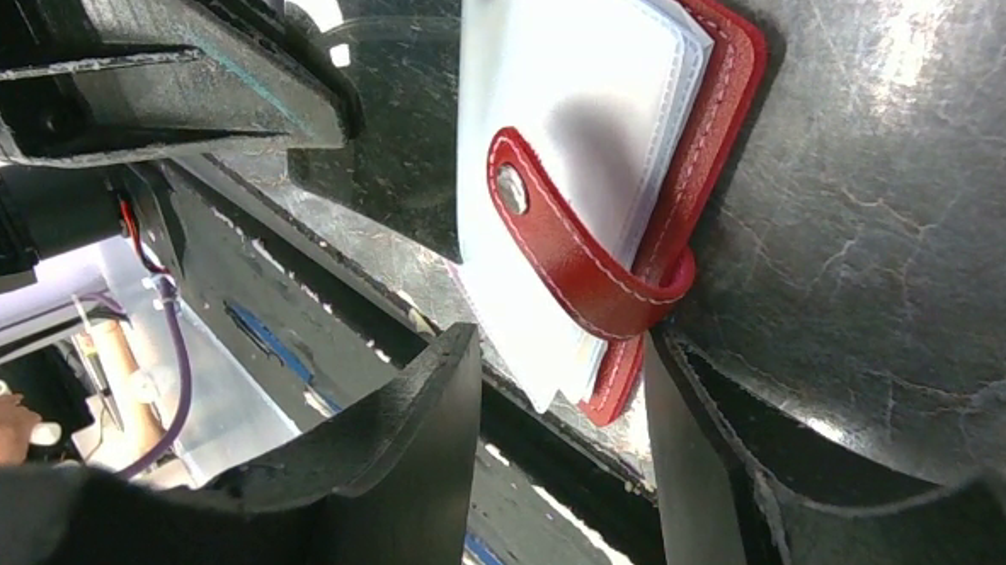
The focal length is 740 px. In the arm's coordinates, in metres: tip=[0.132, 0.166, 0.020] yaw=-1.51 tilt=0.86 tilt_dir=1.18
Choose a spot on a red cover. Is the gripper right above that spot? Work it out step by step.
Red cover: at (611, 298)
Where the gripper would land: (617, 304)
Gap right in the image ≈ 0.016 m
Gap up in the image ≈ 0.019 m
Image right, in the arm's axes = (cos(yaw), sin(yaw)) = (cos(-1.51), sin(-1.51)) = (0.061, -0.998)
Image up, in the arm's axes = (-sin(yaw), cos(yaw)) = (0.998, 0.061)
Move = gap right × image right + gap up × image up = 0.016 × (0.061, -0.998) + 0.019 × (0.998, 0.061) = (0.020, -0.015) m
New position = tip + move = (0.132, 0.166) + (0.020, -0.015) = (0.152, 0.151) m
Distance to move = √(0.020² + (-0.015)²) = 0.025 m
Lined up (within 0.02 m)? 0.025 ≥ 0.02, so no
